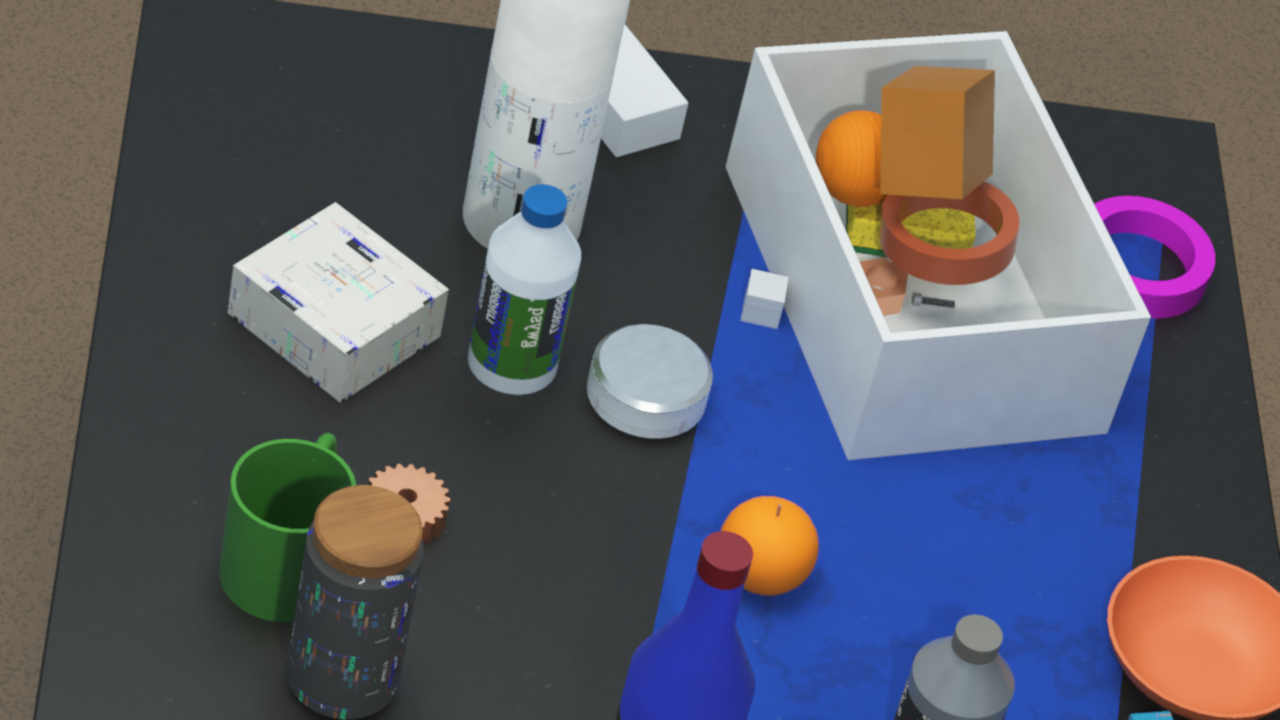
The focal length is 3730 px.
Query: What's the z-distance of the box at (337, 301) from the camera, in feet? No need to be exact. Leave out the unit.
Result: 8
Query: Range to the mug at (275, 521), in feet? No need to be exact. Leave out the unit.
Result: 8
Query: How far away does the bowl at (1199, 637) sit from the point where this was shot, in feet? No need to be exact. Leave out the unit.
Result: 8
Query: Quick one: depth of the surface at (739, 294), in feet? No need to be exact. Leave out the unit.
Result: 9
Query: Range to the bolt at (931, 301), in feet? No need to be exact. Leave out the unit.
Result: 9
